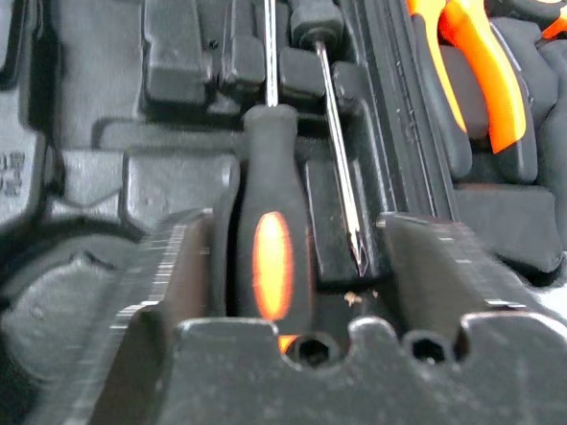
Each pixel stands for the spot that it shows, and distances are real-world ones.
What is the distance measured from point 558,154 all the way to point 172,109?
0.161 m

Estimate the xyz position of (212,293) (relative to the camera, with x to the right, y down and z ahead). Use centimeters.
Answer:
(-1.9, 2.1, 10.1)

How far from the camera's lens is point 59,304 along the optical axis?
0.096m

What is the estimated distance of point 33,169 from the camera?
0.105m

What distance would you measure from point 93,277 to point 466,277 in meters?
0.090

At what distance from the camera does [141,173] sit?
115 millimetres

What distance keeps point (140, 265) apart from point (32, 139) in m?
0.065

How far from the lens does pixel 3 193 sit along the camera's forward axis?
0.328 feet

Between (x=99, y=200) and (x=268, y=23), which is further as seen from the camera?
(x=268, y=23)

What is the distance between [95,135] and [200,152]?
3.6 centimetres

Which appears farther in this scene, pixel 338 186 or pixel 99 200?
pixel 338 186

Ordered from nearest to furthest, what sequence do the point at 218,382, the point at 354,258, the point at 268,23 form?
the point at 218,382
the point at 354,258
the point at 268,23

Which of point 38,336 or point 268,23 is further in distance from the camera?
point 268,23

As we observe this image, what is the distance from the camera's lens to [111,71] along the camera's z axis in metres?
0.136

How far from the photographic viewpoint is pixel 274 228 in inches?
4.34

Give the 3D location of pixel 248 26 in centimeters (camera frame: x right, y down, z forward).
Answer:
(-1.4, -7.3, 14.9)

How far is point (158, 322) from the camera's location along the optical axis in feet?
0.207

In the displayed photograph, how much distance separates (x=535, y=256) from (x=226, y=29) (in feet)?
0.483

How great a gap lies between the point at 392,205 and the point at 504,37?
4.51 inches

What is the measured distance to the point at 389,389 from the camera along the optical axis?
5.3 centimetres

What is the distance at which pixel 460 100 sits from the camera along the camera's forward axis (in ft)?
0.556

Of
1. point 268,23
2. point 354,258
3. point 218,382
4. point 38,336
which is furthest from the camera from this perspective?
point 268,23

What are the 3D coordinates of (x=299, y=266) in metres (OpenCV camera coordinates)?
(0.005, 0.015, 0.108)
